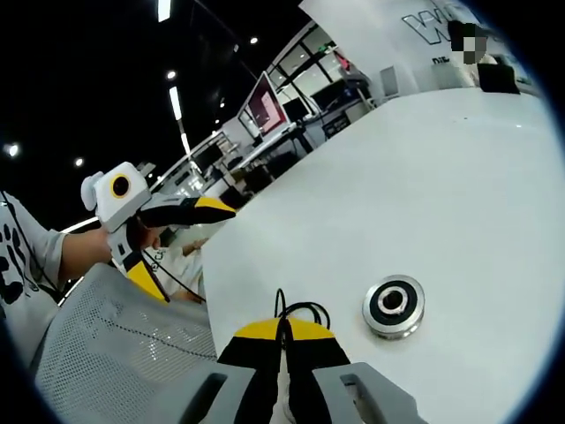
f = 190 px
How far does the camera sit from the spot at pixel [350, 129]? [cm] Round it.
roughly 59cm
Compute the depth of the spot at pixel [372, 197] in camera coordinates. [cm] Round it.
roughly 22cm
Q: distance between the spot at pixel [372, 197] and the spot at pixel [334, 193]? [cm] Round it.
roughly 8cm
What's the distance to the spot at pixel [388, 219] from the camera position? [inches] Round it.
roughly 7in
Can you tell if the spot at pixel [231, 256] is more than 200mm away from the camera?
yes
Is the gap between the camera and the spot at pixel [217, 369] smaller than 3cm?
no
